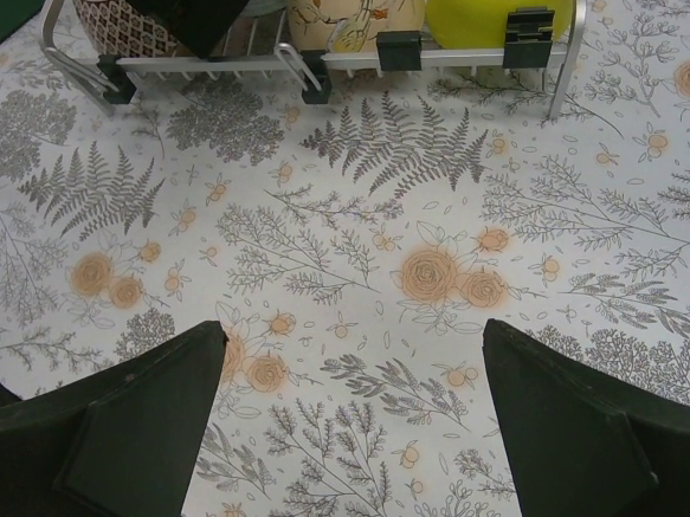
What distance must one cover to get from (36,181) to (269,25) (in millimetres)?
274

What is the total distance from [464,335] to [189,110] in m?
0.327

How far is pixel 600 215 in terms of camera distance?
0.336 metres

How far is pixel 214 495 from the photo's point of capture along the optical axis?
32.5 cm

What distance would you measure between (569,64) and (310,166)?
0.209m

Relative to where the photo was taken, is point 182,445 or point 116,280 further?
point 116,280

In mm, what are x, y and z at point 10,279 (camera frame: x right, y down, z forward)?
(-303, 19, 424)

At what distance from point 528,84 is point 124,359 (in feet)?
1.312

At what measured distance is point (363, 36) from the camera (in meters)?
0.344

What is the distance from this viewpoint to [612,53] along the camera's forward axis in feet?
1.242

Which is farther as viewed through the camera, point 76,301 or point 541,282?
point 76,301

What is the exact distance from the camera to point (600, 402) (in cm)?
8.0

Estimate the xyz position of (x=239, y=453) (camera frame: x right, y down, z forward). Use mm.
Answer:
(-76, 141, 332)

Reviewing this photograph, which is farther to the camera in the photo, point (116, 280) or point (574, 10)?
point (116, 280)

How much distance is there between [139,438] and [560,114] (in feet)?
1.255

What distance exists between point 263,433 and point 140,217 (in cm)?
22.2

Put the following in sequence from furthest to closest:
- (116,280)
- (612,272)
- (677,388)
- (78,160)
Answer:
(78,160), (116,280), (612,272), (677,388)

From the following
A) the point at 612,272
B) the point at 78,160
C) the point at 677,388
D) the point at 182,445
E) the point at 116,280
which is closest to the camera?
the point at 182,445

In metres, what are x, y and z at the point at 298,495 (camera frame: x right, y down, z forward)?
(-0.032, 0.163, 0.314)

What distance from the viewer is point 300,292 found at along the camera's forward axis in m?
0.364

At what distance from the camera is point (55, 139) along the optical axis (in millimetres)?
471

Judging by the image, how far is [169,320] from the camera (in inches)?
14.90

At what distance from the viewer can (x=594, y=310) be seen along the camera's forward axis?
1.034 ft
